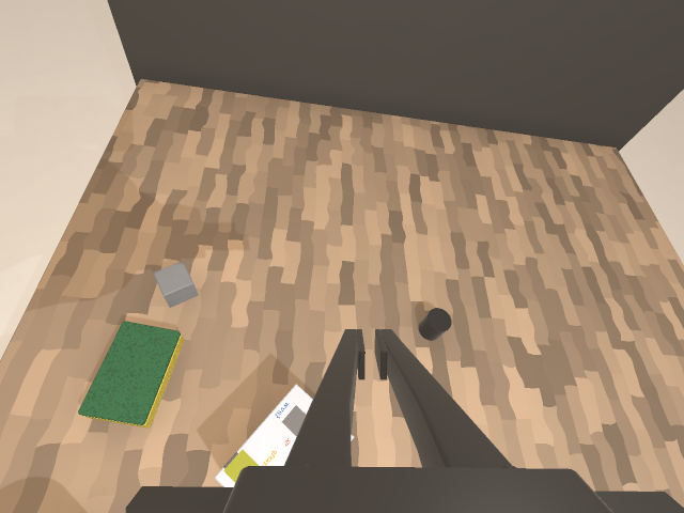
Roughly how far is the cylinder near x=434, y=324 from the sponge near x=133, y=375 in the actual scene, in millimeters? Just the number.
330
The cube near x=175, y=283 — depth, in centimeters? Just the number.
41.3
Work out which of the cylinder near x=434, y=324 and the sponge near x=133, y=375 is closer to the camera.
sponge
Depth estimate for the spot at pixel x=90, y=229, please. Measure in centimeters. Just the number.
46.9
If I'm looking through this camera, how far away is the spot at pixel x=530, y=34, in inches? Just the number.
22.5
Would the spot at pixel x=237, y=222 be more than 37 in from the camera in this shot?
No.
